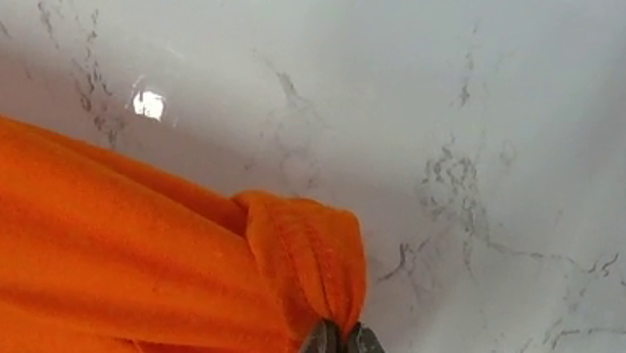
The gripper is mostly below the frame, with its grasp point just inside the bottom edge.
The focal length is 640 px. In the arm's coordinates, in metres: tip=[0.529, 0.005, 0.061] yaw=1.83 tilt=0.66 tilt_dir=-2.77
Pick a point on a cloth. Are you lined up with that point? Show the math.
Cloth: pixel (46, 293)
Where the gripper would land if lowered straight down: (357, 292)
Offset right in the image ≈ -0.089 m
Offset up in the image ≈ 0.002 m
Image right, in the arm's axes = (cos(yaw), sin(yaw)) = (cos(1.83), sin(1.83)) = (-0.256, 0.967)
Image up, in the arm's axes = (-sin(yaw), cos(yaw)) = (-0.967, -0.256)
Move = offset right × image right + offset up × image up = -0.089 × (-0.256, 0.967) + 0.002 × (-0.967, -0.256) = (0.021, -0.087) m
Goal = tip + move = (0.529, 0.005) + (0.021, -0.087) = (0.550, -0.082) m
Distance to move = √(0.021² + (-0.087)²) = 0.089 m
Lined up (within 0.02 m)? 0.089 ≥ 0.02, so no
